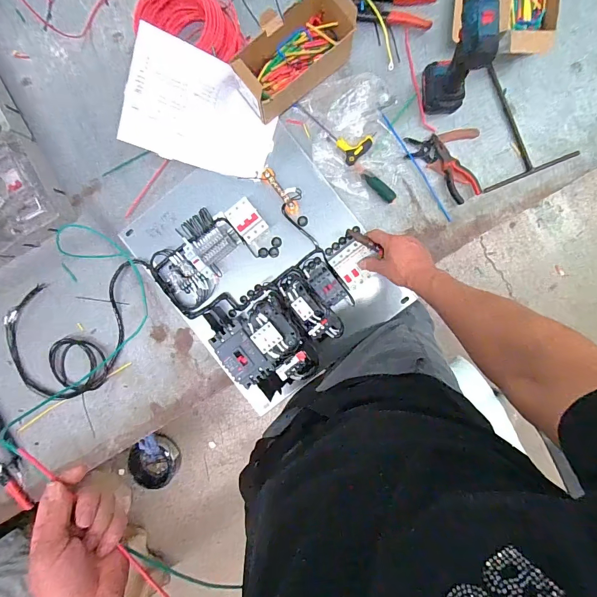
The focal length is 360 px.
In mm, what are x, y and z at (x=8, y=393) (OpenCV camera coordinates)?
(-661, 216, 812)

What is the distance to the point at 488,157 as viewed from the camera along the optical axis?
0.73 m

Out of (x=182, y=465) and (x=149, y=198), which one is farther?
(x=182, y=465)

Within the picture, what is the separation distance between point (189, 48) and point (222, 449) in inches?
51.05

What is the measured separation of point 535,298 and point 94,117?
4.804 feet

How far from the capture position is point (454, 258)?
132.1 cm

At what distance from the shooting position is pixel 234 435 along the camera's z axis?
1.41 m

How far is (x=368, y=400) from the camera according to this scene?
1.526 feet

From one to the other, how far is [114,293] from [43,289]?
6.91 inches

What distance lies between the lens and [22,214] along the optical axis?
72.3 centimetres

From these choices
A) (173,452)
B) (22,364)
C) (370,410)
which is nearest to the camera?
(370,410)

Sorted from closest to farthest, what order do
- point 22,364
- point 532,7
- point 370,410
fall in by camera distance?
point 370,410 → point 532,7 → point 22,364

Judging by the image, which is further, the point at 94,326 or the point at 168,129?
the point at 94,326

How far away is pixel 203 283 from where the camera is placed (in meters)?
0.74

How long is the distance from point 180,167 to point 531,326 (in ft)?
2.29

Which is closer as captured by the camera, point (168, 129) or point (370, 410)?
point (370, 410)

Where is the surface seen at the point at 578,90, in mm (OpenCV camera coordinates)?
(555, -412, 706)

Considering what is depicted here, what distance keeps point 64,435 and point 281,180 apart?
2.395ft

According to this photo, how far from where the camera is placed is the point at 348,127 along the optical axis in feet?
2.34

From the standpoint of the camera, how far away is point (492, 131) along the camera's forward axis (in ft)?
2.36

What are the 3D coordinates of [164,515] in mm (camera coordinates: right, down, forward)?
(-527, 854, 1402)

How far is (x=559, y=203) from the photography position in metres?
1.27

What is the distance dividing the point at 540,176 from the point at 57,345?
1069 mm
